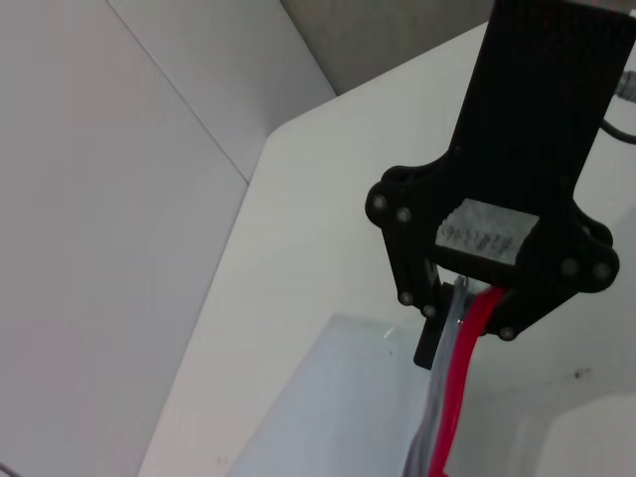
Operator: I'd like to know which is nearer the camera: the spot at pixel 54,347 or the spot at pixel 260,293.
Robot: The spot at pixel 54,347.
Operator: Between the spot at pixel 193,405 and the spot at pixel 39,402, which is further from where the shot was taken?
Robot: The spot at pixel 193,405.
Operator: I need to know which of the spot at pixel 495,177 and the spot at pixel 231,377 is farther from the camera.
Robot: The spot at pixel 231,377.
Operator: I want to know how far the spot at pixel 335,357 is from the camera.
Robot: ~39.4 centimeters.
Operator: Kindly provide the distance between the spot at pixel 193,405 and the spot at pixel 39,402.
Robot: ~10.9 centimeters.
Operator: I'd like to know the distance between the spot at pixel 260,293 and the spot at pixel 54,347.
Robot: ~16.0 centimeters.
